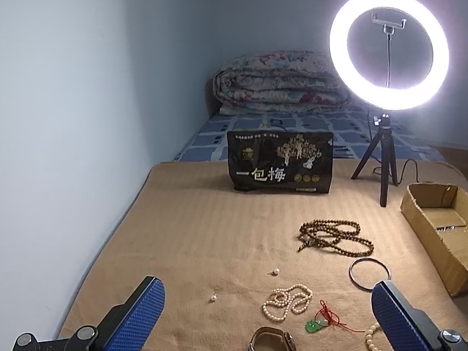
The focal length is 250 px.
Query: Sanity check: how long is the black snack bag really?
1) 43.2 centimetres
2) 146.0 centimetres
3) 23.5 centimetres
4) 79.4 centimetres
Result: 3
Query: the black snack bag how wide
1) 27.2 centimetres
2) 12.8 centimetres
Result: 2
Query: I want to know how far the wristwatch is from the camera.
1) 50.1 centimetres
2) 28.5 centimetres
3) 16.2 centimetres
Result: 2
